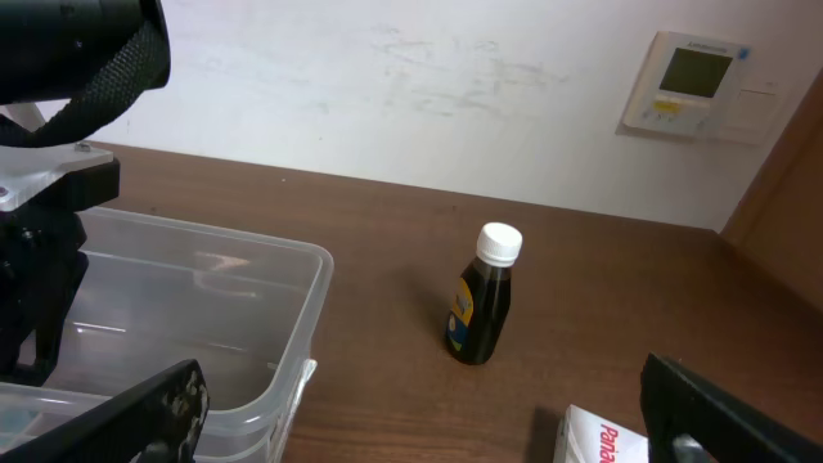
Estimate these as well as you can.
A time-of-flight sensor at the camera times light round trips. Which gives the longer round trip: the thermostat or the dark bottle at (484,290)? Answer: The thermostat.
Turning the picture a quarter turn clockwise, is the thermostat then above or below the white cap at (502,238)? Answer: Below.
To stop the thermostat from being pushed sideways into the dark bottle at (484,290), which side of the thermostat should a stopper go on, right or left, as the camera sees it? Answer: Left.
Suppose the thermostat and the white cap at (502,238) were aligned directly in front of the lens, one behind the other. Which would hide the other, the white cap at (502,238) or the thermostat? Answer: The white cap.
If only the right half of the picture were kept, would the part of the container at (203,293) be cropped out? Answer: Yes.
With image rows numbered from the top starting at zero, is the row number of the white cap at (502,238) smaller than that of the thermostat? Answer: No.
